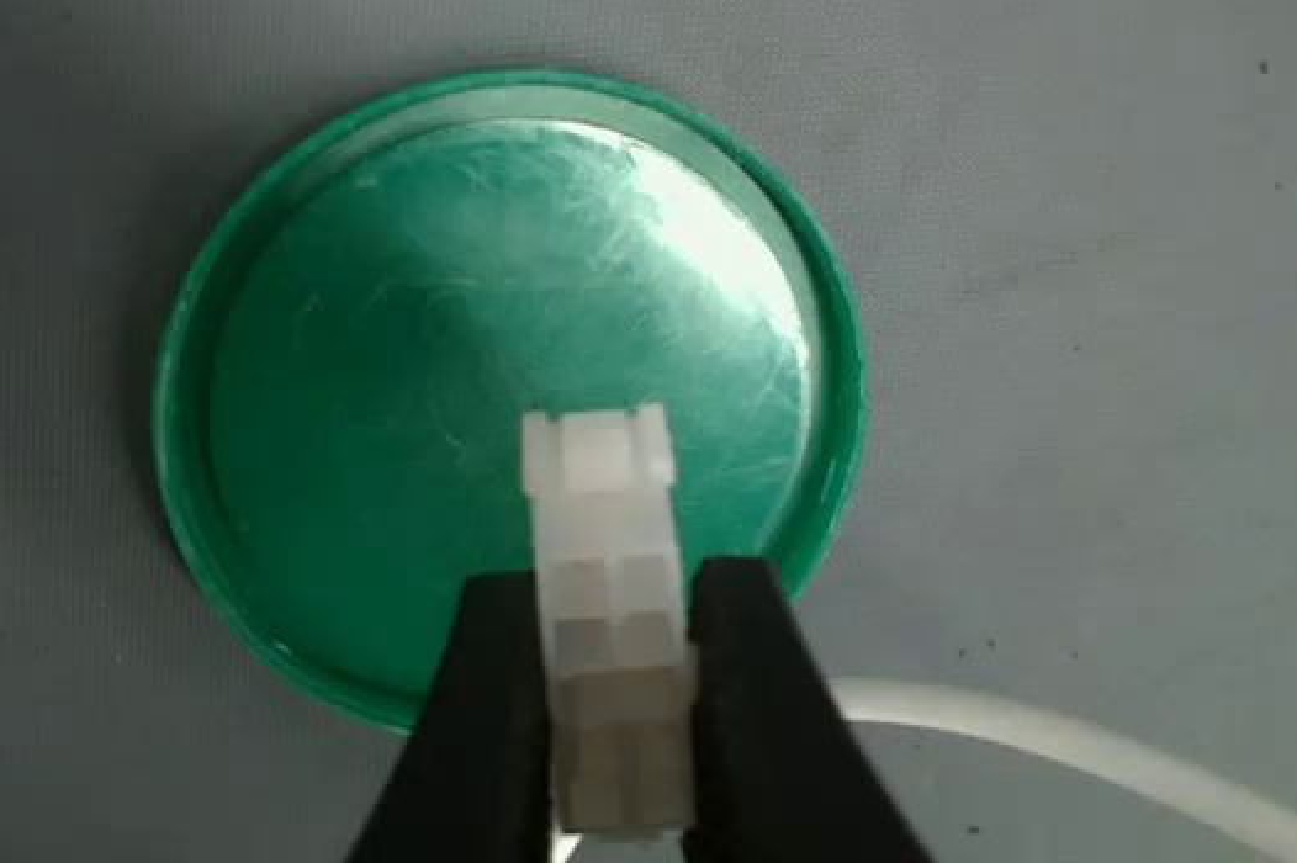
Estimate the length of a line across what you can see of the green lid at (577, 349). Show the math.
Actual span ≈ 8.4 cm
Opposite edges: (161, 493), (834, 261)
Apparent span = √((834 − 161)² + (493 − 261)²) = 712 px
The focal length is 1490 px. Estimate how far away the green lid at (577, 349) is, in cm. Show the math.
Depth = focal length × actual span ÷ apparent span = 1490 × 8.4 ÷ 712 = 17.6 cm
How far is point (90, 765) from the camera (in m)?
0.193
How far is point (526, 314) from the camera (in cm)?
17.6
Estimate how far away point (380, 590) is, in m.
0.184
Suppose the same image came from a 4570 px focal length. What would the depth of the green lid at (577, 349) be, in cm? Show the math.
Depth = focal length × actual span ÷ apparent span = 4570 × 8.4 ÷ 712 = 53.9 cm
